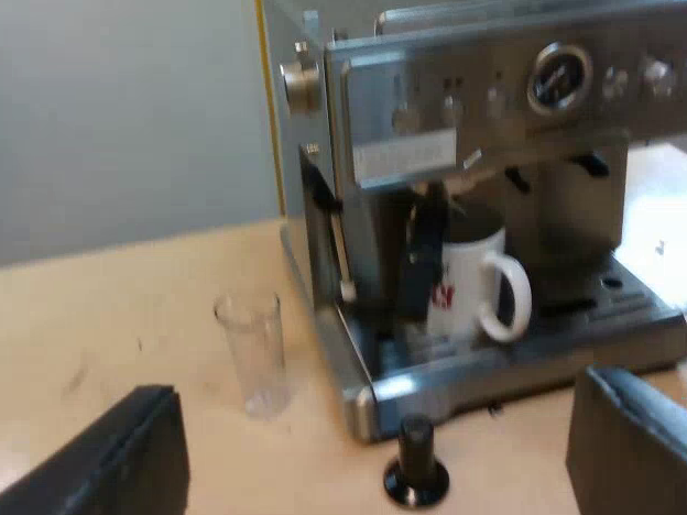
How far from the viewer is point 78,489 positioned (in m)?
0.081

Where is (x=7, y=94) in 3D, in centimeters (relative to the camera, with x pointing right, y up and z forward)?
(-54.4, 26.5, 110.8)

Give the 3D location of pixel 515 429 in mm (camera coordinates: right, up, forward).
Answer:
(141, -141, 542)

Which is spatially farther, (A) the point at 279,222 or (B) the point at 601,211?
(A) the point at 279,222

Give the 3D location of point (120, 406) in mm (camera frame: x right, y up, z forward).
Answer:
(-35, -23, 105)

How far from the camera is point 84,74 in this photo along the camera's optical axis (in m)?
1.128

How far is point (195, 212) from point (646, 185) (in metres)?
0.811

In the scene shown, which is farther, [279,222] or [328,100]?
[279,222]

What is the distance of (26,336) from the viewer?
68.3 cm

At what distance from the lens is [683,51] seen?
442 millimetres

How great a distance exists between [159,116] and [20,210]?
0.299m

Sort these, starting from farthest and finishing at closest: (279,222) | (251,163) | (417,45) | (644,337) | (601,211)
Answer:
(251,163)
(279,222)
(601,211)
(644,337)
(417,45)

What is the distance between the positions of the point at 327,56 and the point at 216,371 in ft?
1.129

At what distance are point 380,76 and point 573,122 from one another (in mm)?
143

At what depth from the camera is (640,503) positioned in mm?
94

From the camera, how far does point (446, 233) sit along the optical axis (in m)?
0.524

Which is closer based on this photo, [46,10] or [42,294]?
[42,294]

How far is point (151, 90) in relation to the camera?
1173mm

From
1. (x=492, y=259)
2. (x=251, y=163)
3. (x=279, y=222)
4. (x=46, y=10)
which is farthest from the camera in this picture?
(x=251, y=163)

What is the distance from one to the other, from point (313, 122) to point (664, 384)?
38.1cm

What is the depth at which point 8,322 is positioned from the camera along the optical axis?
0.705m

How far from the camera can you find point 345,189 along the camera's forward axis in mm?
424

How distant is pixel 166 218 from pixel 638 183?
0.839 meters
